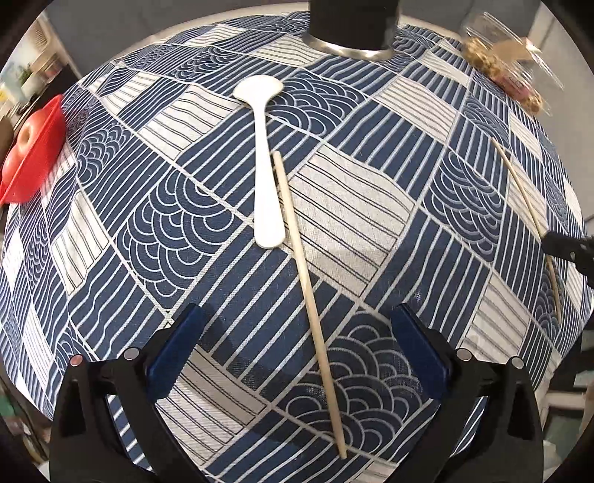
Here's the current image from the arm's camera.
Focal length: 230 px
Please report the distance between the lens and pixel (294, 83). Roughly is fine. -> 17 cm
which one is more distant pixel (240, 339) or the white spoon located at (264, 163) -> the white spoon located at (264, 163)
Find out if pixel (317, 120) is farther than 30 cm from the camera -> no
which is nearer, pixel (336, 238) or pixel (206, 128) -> pixel (336, 238)
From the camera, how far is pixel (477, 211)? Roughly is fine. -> 13 cm
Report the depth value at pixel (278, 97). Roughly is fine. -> 16 cm
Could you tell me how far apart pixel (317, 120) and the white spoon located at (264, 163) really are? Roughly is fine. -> 6 cm
